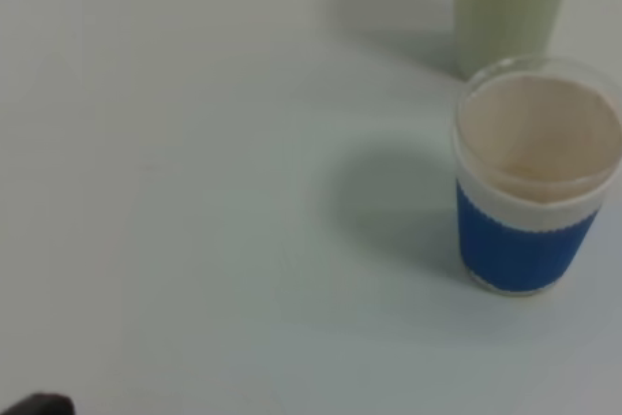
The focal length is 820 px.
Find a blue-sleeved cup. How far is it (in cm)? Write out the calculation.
Pixel: (543, 124)
Endpoints: (470, 274), (576, 63)
Span in pixels = √((576 - 470)² + (274 - 63)²) = 236 px
Actual span ≈ 11.2 cm
Distance = focal length × actual span / span in pixels = 820 × 11.2 / 236 = 38.9 cm
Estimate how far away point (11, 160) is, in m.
0.469
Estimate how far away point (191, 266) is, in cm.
42.5
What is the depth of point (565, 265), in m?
0.400
